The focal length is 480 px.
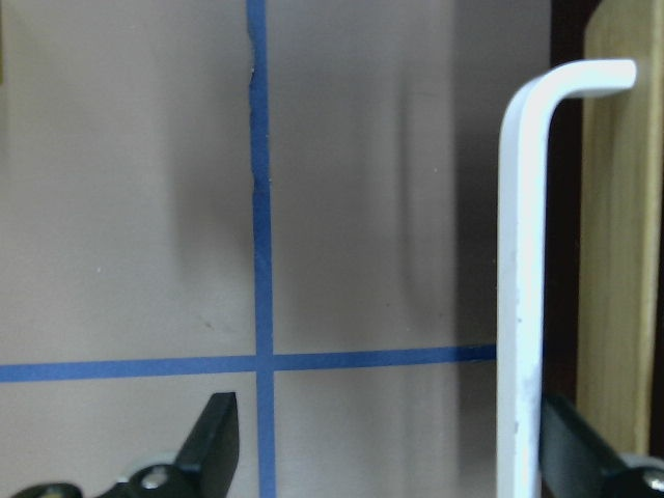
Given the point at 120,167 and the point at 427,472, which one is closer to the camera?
the point at 120,167

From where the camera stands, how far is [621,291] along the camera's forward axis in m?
0.156

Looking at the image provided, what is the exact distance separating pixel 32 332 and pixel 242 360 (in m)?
0.112

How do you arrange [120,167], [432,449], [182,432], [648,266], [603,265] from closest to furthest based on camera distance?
1. [648,266]
2. [603,265]
3. [120,167]
4. [182,432]
5. [432,449]

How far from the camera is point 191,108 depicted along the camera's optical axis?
0.849ft

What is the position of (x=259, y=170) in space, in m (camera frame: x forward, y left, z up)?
(0.268, 0.042, 0.045)

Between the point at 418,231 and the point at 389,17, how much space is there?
0.123m

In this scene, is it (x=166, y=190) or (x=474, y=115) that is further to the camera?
(x=474, y=115)

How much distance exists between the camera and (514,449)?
0.457ft

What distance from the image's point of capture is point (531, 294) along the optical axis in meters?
0.139

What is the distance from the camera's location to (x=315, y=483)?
29.3 centimetres

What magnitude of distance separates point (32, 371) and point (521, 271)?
25.6 cm

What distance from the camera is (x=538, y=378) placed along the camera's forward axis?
139 millimetres

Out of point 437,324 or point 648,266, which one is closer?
point 648,266

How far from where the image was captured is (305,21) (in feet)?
0.863

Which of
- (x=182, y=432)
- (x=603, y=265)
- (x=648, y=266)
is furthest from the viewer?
(x=182, y=432)

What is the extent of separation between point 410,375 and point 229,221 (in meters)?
0.142

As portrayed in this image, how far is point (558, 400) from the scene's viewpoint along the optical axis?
0.138 meters

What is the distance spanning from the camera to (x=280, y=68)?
0.865 ft

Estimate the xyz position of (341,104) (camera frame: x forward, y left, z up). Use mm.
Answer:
(271, -4, 83)

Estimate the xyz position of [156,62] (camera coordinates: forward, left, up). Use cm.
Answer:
(25.3, 9.4, 9.9)

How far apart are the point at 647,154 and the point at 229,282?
0.205 metres

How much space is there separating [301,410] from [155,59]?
21.2cm
